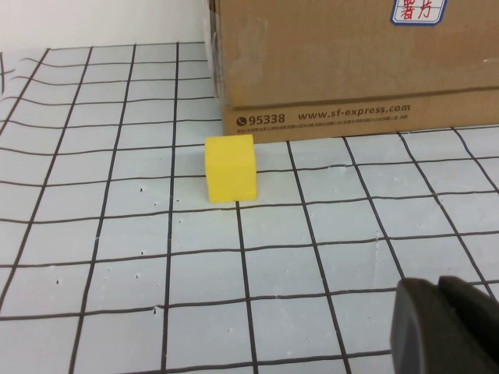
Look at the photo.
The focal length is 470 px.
Measured from the camera, the yellow cube is 33 cm away.
To fit around the yellow cube, the fingers should spread 4 cm.
